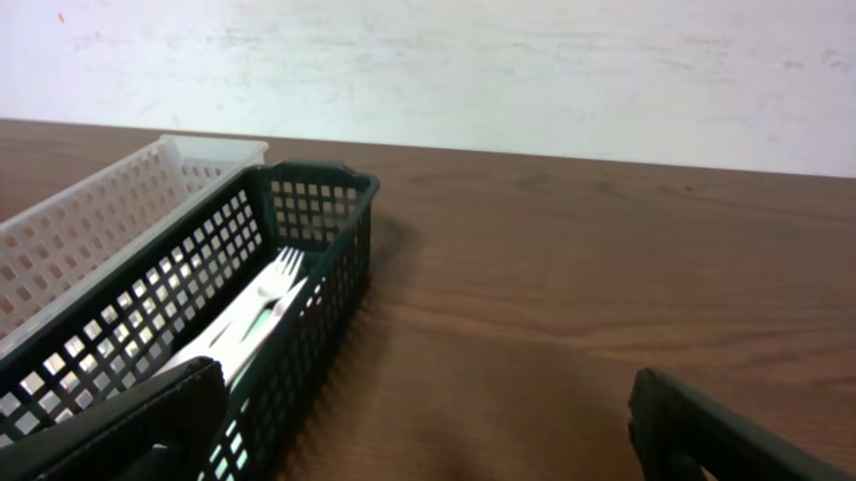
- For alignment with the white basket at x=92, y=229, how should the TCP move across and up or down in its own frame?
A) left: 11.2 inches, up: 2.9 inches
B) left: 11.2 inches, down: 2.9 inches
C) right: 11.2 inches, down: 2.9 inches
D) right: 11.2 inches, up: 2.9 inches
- B) left: 11.2 inches, down: 2.9 inches
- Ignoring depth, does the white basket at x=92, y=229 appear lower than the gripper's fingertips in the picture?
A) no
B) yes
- A) no
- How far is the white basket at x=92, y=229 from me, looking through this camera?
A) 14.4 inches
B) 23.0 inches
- A) 14.4 inches
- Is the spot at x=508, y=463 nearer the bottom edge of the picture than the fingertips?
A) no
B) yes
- B) yes
